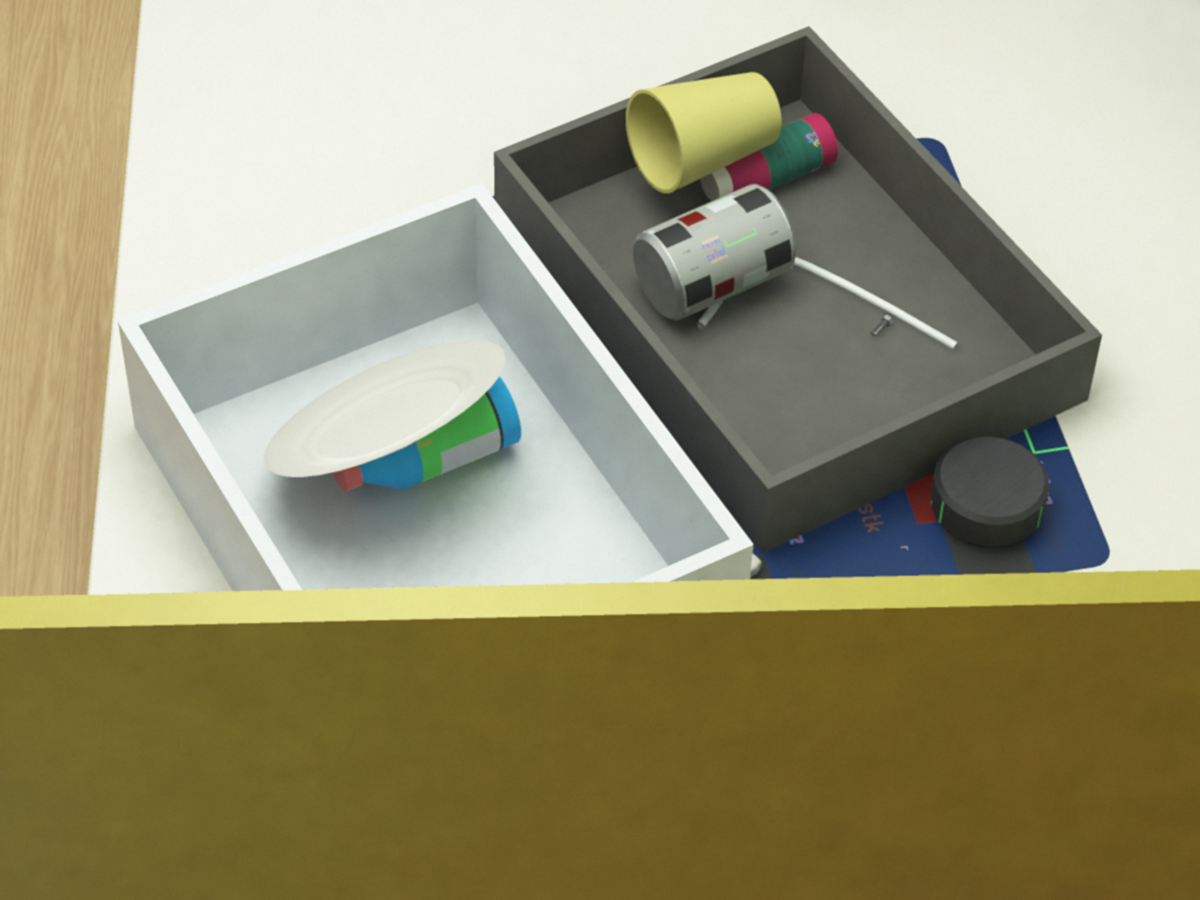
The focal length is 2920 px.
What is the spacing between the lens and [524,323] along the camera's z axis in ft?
7.302

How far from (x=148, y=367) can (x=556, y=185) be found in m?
0.425

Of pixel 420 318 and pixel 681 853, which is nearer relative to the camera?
pixel 681 853

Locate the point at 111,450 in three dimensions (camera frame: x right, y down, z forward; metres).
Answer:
(-0.369, 0.000, 2.207)

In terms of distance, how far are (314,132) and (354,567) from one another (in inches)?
18.29

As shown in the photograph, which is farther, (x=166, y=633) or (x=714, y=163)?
(x=714, y=163)

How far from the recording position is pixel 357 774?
5.102 feet

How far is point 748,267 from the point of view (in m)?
2.263

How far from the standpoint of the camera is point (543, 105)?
8.071ft

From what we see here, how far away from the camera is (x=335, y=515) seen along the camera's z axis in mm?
2166

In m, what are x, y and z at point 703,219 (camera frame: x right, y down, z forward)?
(0.080, -0.178, 2.259)

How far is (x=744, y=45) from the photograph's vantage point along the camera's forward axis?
8.244ft

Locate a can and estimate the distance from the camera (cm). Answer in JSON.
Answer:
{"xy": [989, 491], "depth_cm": 215.0}

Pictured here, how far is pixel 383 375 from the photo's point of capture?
219.5 cm

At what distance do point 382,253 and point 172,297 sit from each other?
203 millimetres

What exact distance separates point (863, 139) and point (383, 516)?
534mm

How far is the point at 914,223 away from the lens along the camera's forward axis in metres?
2.373

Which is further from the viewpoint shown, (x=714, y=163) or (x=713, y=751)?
(x=714, y=163)
